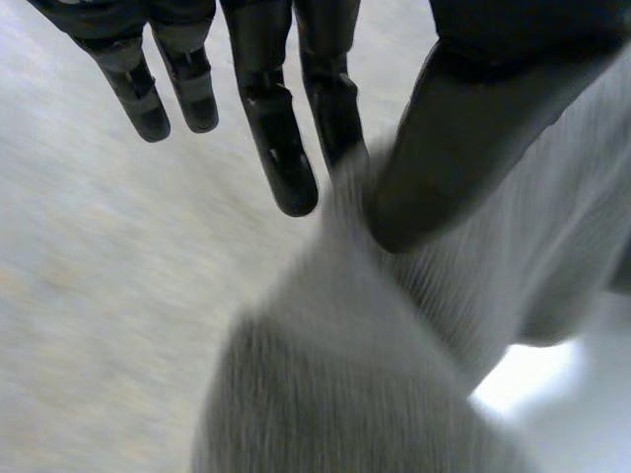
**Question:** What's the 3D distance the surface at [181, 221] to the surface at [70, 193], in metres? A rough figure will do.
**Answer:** Around 0.16 m.

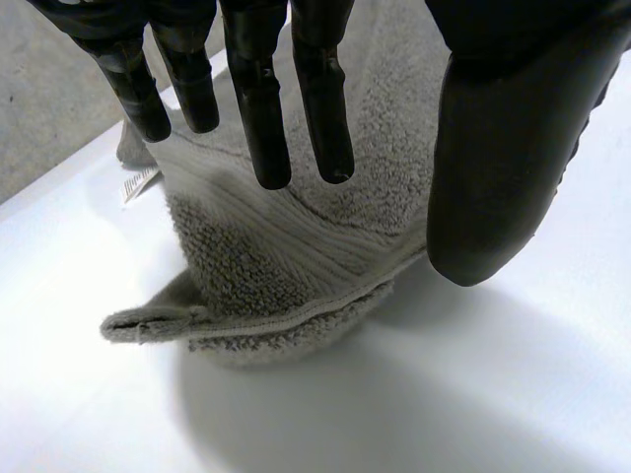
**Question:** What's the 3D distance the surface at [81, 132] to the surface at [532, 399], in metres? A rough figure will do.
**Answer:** Around 0.67 m.

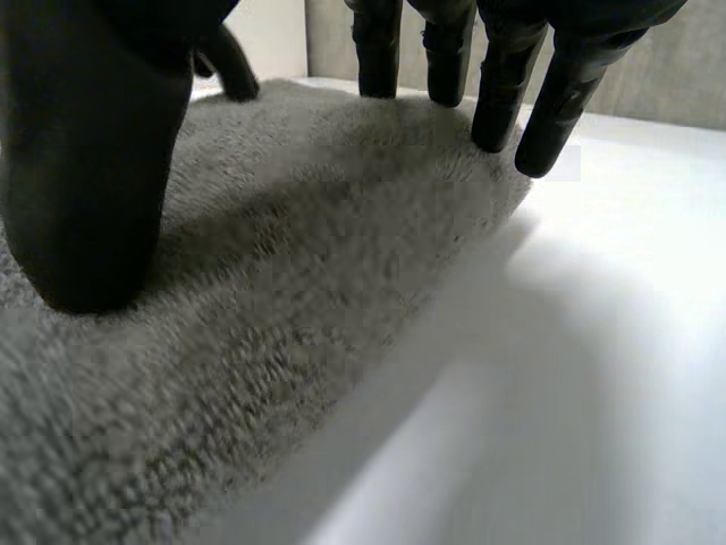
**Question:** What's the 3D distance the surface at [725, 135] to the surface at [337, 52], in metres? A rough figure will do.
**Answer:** Around 0.63 m.

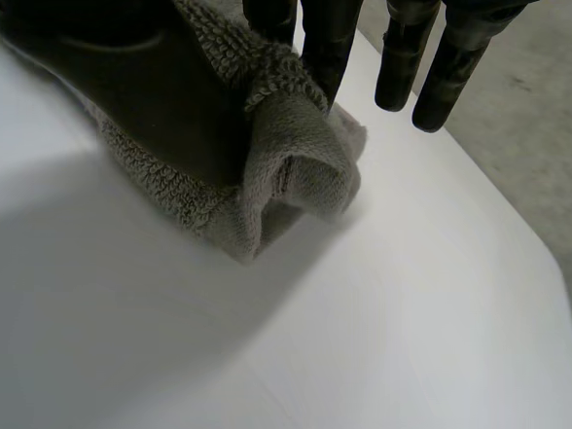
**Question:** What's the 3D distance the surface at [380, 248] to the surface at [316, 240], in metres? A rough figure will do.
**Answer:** Around 0.07 m.

